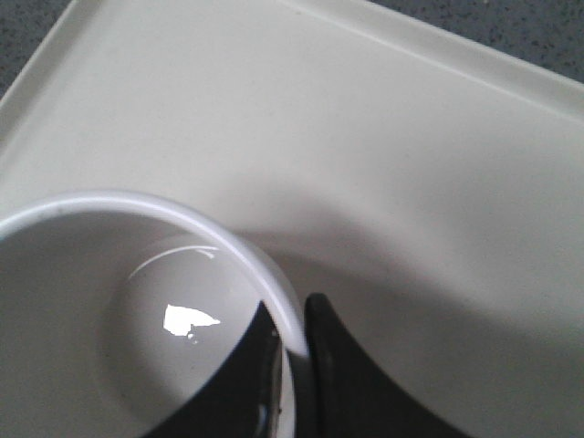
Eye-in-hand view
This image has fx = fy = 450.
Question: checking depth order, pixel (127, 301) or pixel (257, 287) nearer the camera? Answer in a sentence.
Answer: That would be pixel (257, 287).

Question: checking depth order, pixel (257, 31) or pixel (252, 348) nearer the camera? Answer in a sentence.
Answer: That would be pixel (252, 348).

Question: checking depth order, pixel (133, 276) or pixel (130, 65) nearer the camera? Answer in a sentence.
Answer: That would be pixel (133, 276).

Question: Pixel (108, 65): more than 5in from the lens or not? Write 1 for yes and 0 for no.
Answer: 1

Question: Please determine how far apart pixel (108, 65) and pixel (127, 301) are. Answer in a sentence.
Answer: I get 5.0in.

